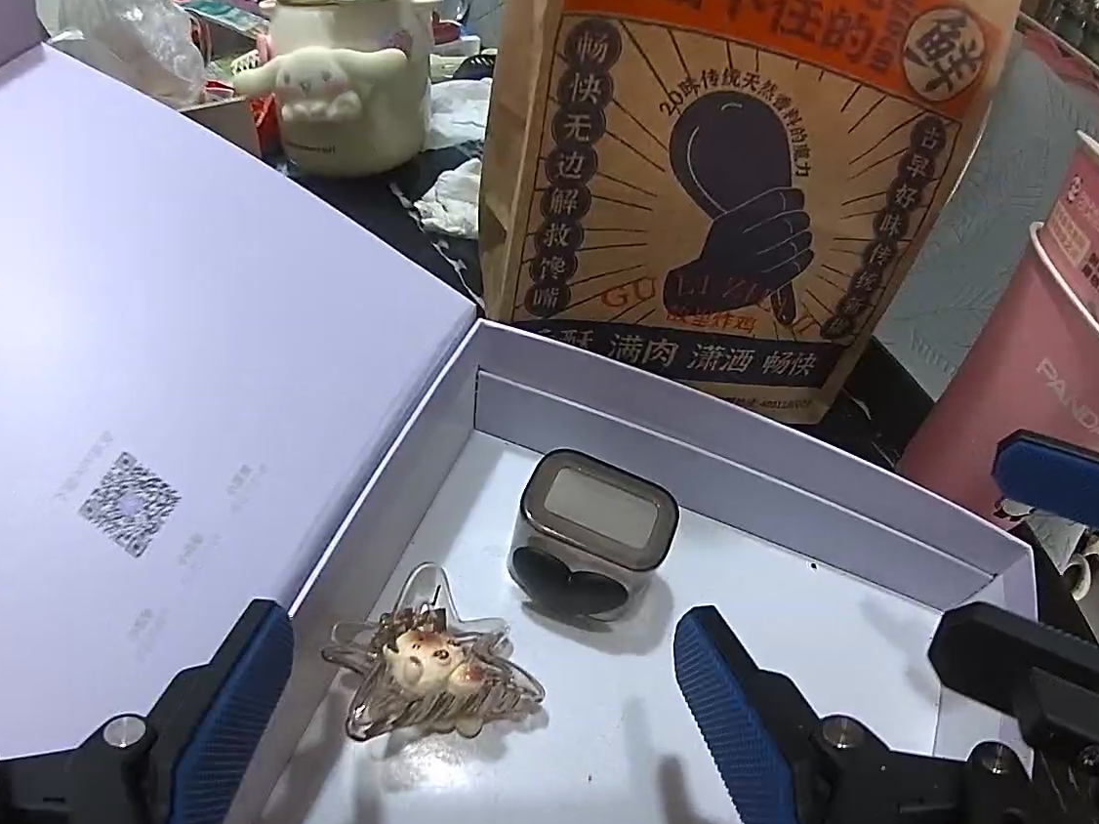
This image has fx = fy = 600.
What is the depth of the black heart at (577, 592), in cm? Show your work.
Physical size ≈ 3.4 cm
Edge pixels: (511, 567), (616, 608)
Size in pixels = √((616 - 511)² + (608 - 567)²) = 113 px
Distance from the camera = focal length × physical size / size in pixels = 600 × 3.4 / 113 = 18.1 cm
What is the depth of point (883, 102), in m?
0.12
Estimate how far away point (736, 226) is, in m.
0.16
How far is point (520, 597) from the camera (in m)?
0.19
